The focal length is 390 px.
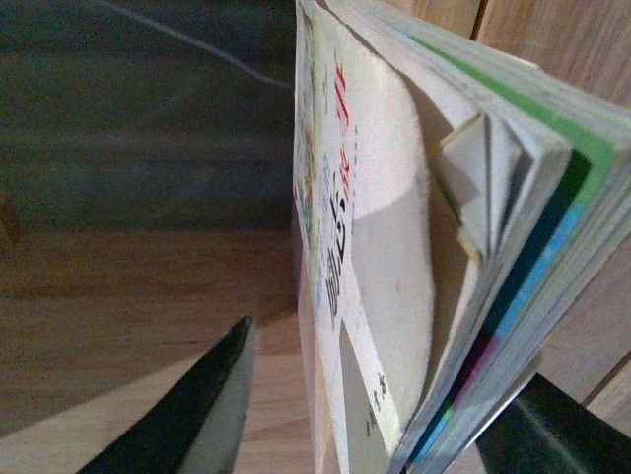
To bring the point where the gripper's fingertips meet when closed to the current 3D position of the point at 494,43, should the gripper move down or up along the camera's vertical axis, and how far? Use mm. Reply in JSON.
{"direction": "up", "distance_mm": 72}

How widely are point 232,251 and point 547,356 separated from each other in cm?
34.4

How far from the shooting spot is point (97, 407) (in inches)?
11.73

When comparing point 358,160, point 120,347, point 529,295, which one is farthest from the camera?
point 120,347

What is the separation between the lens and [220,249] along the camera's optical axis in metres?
0.46

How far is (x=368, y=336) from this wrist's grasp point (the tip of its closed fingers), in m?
0.007

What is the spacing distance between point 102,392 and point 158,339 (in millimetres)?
61

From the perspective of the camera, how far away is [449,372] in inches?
2.43

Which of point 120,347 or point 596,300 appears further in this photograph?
point 120,347

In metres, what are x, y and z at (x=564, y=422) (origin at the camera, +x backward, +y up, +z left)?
(-0.065, -0.030, -0.041)

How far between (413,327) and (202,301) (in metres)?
0.36

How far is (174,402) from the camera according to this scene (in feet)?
0.22

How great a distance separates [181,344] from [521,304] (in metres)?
0.34

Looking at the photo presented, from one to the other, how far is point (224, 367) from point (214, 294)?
338mm

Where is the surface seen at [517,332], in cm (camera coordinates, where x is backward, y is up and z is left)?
(-5.8, -1.4, -3.0)

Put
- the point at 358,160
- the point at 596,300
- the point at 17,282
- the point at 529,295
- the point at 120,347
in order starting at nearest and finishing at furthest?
the point at 529,295 < the point at 358,160 < the point at 596,300 < the point at 120,347 < the point at 17,282

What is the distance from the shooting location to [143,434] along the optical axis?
6.1cm

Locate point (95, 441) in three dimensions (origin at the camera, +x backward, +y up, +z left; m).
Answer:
(-0.279, -0.144, 0.158)

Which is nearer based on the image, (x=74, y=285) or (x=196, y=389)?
(x=196, y=389)

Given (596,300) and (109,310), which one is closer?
(596,300)

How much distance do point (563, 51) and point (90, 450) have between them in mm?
344

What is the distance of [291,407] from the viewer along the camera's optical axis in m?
0.31

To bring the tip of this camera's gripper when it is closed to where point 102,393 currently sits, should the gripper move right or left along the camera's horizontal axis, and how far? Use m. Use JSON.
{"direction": "left", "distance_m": 0.176}

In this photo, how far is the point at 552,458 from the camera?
0.207 feet

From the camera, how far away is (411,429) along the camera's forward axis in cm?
7.0

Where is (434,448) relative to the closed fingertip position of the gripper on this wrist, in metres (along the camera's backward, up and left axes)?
(0.025, -0.017, -0.015)

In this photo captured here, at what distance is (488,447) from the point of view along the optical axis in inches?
3.12
